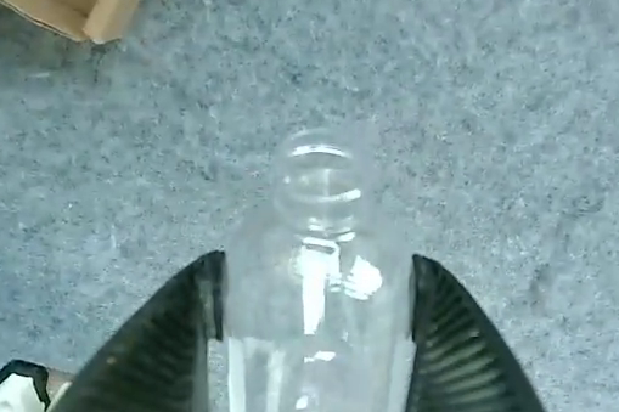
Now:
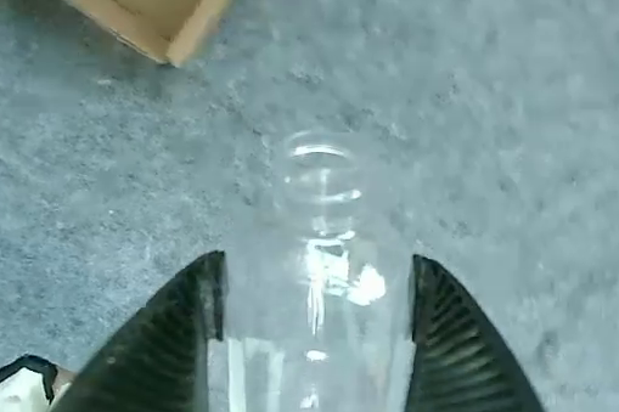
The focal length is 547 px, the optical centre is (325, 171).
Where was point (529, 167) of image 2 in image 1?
[491, 102]
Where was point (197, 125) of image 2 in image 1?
[141, 106]
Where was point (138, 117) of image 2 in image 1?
[80, 106]
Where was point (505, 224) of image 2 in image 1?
[475, 164]
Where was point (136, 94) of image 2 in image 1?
[75, 82]
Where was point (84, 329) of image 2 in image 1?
[64, 327]
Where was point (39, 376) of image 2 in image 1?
[29, 379]
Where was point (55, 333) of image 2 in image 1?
[36, 334]
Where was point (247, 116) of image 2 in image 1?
[191, 89]
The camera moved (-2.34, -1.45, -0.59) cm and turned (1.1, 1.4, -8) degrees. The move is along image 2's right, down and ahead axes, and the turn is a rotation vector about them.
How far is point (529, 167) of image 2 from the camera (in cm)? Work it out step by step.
In image 1: (491, 102)
Lens distortion: small
Corrected for the turn = (491, 102) rotated by (-1.1, -1.4, 8) degrees = (483, 136)
Parallax in x = 483 - 529 = -46 px
Pixels from centre = 483 - 325 = 158 px
Depth = (focal length * move right - pixels from centre * move ahead) / parallax = (547 * (-2.34) - 158 * (-0.59)) / (-46) = (-1279.98 - (-93.22)) / (-46) = -1186.76 / (-46) = 25.8 cm
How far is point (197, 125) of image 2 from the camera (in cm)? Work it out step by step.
In image 1: (141, 106)
Lens distortion: small
Corrected for the turn = (141, 106) rotated by (-1.1, -1.4, 8) degrees = (137, 90)
Parallax in x = 137 - 197 = -60 px
Pixels from centre = 137 - 325 = -188 px
Depth = (focal length * move right - pixels from centre * move ahead) / parallax = (547 * (-2.34) - (-188) * (-0.59)) / (-60) = (-1279.98 - 110.92) / (-60) = -1390.9 / (-60) = 23.2 cm
